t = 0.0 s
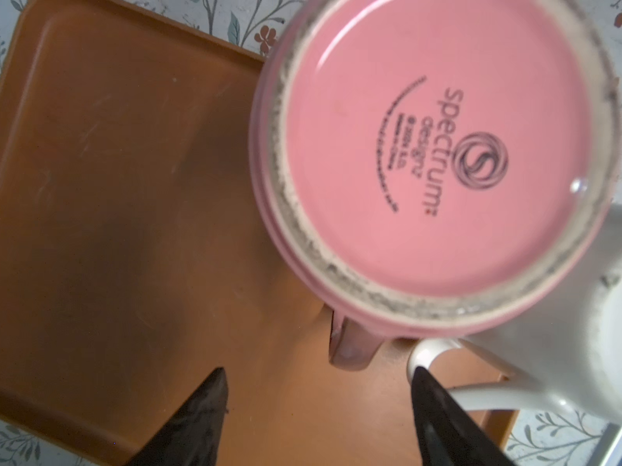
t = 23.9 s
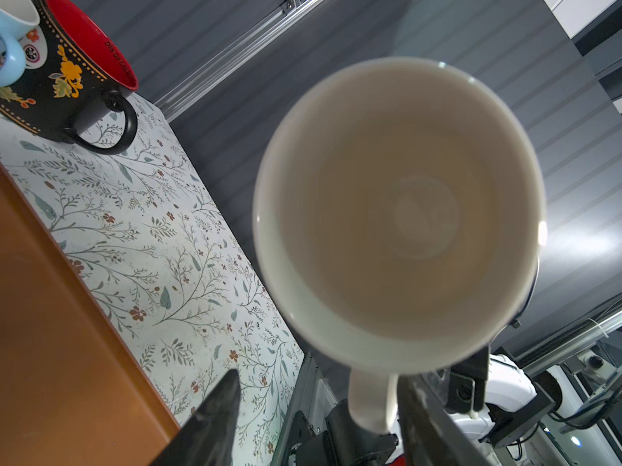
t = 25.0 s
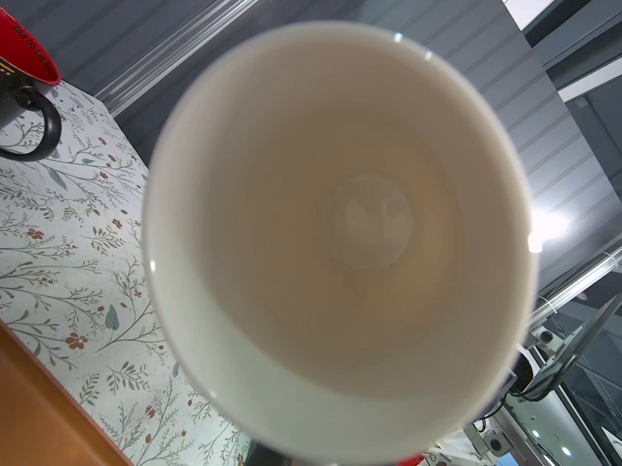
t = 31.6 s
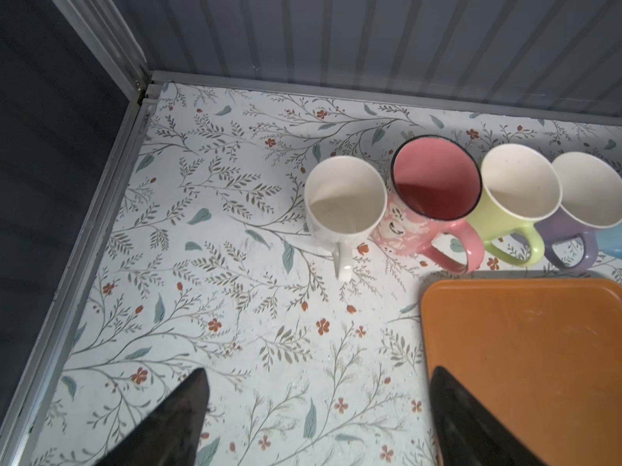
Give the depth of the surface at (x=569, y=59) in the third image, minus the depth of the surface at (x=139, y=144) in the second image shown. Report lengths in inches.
60.0 in.

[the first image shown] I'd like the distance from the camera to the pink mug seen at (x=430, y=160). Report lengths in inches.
2.3 in.

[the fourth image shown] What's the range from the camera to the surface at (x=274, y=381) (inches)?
11.6 in.

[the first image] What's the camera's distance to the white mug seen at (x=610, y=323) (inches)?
2.7 in.

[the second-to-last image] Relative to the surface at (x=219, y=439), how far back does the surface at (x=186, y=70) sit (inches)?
12.3 in.

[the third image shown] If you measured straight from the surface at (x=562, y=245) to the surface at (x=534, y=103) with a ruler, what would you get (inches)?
13.6 in.

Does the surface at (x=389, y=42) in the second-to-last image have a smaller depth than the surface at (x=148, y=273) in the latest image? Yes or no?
Yes.

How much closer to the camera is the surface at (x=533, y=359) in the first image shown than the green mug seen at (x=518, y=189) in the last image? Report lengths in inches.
8.4 in.

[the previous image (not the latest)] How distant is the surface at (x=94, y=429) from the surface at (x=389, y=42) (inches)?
13.1 in.

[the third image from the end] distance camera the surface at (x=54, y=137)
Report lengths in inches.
12.9 in.

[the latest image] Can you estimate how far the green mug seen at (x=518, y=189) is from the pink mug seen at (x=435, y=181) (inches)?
3.9 in.

